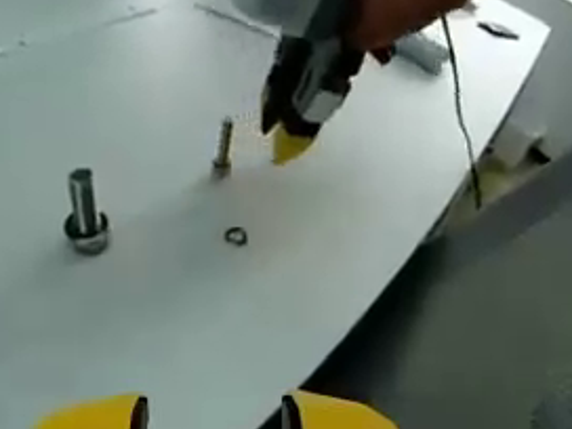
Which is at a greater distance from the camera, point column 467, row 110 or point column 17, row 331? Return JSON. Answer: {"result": "point column 467, row 110"}
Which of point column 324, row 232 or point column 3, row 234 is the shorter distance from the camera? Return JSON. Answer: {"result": "point column 3, row 234"}
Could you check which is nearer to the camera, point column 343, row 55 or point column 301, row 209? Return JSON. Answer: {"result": "point column 343, row 55"}
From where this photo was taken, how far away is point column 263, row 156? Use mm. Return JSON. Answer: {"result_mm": 457}
